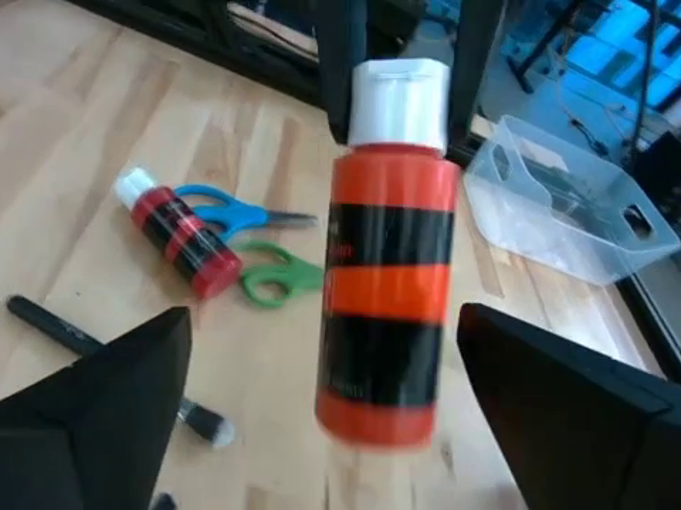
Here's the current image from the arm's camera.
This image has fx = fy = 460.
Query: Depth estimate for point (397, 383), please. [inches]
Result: 4.6
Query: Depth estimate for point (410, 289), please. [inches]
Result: 4.5
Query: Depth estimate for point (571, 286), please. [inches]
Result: 20.3
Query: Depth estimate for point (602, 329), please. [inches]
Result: 19.1
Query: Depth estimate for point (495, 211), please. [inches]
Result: 19.1
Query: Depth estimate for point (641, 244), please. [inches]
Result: 20.9
